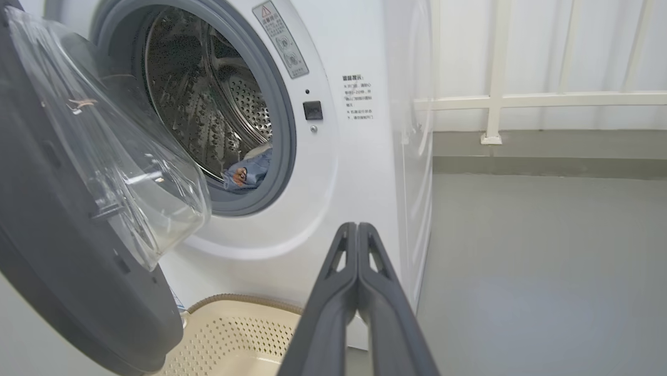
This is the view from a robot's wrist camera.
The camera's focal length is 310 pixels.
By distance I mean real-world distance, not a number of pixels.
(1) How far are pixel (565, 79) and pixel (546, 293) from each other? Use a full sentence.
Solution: In the real scene, pixel (565, 79) and pixel (546, 293) are separated by 70.8 centimetres, point to point.
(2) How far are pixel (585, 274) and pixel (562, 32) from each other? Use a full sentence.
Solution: In the real scene, pixel (585, 274) and pixel (562, 32) are separated by 71.0 centimetres, point to point.
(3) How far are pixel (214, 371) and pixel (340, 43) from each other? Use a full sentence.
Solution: In the real scene, pixel (214, 371) and pixel (340, 43) are separated by 59.9 centimetres, point to point.
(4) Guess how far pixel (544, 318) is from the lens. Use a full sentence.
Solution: Pixel (544, 318) sits 52.8 centimetres from the camera.
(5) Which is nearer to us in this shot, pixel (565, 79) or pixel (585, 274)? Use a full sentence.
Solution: Measured from the camera, the closer of pixel (565, 79) and pixel (585, 274) is pixel (585, 274).
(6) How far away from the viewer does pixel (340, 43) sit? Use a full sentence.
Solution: In this image, the depth of pixel (340, 43) is roughly 28.7 centimetres.
